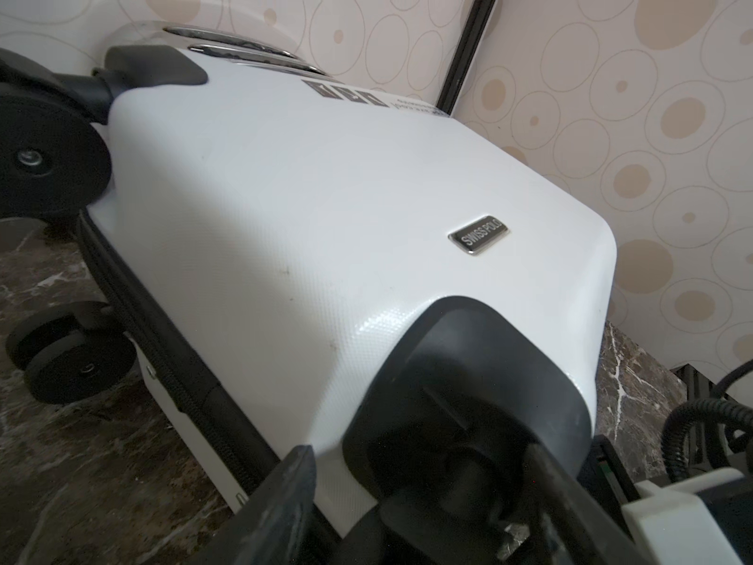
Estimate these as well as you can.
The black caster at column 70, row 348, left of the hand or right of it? left
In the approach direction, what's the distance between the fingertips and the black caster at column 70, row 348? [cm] approximately 10.8 centimeters
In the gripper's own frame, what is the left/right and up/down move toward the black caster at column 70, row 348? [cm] left by 23.4 centimeters, then down by 4.5 centimeters
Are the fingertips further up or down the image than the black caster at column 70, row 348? down
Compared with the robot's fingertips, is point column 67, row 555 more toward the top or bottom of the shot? bottom
